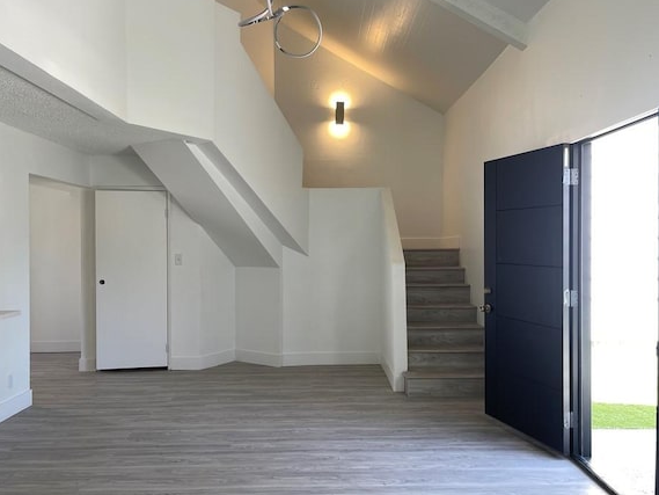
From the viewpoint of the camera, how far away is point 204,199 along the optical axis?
4.60 m

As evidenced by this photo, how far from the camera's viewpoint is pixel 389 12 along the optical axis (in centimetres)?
457

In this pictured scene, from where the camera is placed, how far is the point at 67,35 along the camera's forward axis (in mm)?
2649

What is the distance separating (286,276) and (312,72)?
309 centimetres

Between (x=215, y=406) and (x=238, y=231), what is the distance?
1.81m

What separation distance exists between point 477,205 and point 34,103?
159 inches

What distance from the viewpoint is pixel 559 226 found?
9.83 feet

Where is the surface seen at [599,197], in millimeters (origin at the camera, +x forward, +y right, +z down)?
(3733, 2193, -405)

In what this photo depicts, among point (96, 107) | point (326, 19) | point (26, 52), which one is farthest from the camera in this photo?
point (326, 19)

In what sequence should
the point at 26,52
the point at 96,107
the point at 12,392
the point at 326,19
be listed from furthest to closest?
the point at 326,19 → the point at 12,392 → the point at 96,107 → the point at 26,52

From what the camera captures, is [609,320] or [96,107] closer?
[96,107]

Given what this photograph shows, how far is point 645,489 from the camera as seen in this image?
2.63 metres

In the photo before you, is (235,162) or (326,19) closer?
(235,162)

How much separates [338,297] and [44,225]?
13.8 feet

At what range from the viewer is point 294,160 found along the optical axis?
5088 mm

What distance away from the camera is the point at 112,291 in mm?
5103

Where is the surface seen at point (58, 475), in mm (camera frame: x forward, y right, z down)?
(2789, -1647, 1386)

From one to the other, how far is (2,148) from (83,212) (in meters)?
1.55

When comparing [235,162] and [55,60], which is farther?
[235,162]

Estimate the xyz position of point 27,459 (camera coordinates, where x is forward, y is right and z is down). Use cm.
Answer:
(301, -198, 139)

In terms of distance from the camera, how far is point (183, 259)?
522 centimetres

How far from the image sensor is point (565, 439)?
3.01m

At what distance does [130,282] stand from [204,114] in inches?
94.1
